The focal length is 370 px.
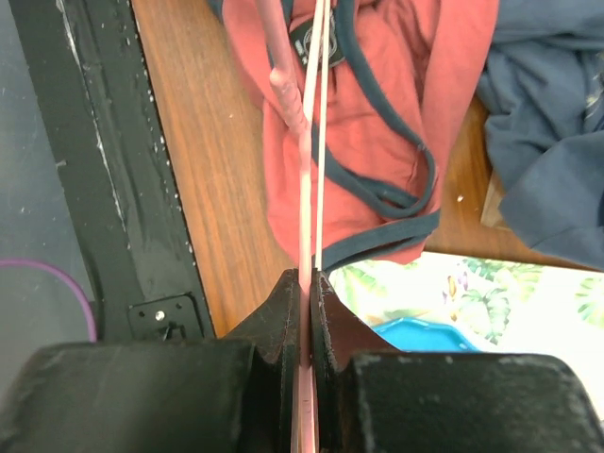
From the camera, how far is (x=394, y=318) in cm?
39.5

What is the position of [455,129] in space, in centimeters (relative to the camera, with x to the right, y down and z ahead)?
(13.5, -9.5, 34.1)

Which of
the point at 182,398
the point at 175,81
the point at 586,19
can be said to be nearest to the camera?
the point at 182,398

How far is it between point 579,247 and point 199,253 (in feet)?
1.080

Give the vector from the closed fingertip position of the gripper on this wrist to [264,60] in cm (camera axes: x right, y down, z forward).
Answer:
(-3.4, -15.3, 14.3)

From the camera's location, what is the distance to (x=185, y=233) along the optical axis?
0.385 metres

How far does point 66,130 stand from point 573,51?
465 mm

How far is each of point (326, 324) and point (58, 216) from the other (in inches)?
15.30

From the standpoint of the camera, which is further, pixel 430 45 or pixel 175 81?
pixel 175 81

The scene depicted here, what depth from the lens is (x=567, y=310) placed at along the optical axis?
398 millimetres

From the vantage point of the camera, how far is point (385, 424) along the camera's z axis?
30 mm

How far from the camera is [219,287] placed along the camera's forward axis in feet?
1.295

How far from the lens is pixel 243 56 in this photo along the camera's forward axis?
0.971ft

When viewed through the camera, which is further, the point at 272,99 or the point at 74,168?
the point at 74,168

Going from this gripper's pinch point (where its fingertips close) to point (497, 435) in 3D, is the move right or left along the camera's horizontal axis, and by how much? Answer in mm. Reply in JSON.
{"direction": "right", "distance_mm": 16}

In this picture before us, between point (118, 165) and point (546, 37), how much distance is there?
0.400 m

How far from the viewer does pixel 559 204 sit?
265mm

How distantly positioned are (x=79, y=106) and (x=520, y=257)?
0.479 meters

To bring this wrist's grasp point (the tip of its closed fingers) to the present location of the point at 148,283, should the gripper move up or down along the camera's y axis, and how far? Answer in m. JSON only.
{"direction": "down", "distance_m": 0.036}

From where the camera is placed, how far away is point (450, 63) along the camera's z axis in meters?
0.312

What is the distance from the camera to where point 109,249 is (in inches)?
15.02

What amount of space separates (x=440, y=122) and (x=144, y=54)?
0.292 metres

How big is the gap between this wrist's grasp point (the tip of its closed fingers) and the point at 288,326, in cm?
6.2

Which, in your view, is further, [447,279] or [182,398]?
[447,279]

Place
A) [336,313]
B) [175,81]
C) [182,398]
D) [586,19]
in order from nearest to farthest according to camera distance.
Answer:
[182,398] → [336,313] → [586,19] → [175,81]

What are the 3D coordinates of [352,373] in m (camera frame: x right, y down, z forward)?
(0.004, 0.013, 0.034)

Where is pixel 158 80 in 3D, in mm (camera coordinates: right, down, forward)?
(-151, -151, 367)
